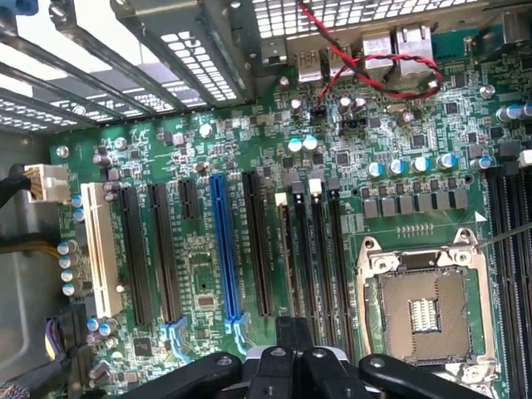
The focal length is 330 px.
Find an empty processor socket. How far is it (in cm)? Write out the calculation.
Pixel: (423, 312)
Opposite edges: (421, 270), (429, 363)
Apparent size = sqrt((429 - 421)**2 + (363 - 270)**2) = 93 px
Actual size ~ 5.7 cm
Depth = focal length * actual size / apparent size = 330 * 5.7 / 93 = 20.2 cm
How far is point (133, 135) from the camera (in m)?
0.22
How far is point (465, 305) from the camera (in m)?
0.19
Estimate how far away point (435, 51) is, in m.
0.19
